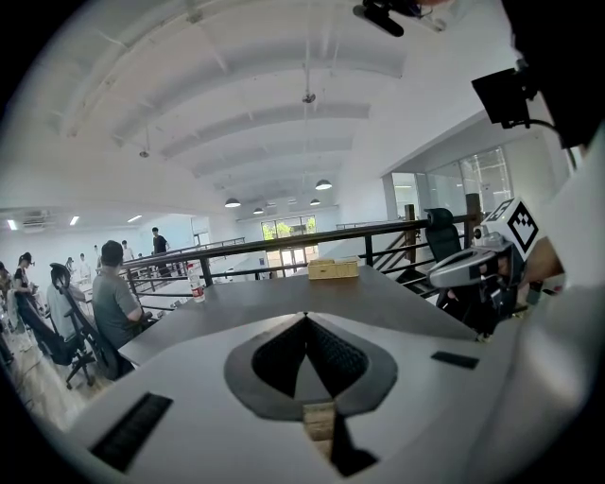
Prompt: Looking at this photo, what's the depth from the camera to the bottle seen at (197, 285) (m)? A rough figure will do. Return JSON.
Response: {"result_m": 0.7}

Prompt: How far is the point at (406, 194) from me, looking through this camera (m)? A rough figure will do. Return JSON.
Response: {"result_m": 3.7}

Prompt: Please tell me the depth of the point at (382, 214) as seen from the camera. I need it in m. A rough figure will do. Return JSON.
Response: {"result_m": 3.8}

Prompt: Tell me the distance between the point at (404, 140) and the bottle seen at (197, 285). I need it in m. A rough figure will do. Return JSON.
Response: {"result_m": 3.8}

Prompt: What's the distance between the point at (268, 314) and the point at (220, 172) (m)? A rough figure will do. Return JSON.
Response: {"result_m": 5.5}

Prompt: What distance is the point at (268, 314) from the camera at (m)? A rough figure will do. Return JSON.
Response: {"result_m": 0.6}

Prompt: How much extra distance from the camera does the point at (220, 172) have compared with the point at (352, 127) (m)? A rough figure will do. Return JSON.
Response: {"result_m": 1.1}

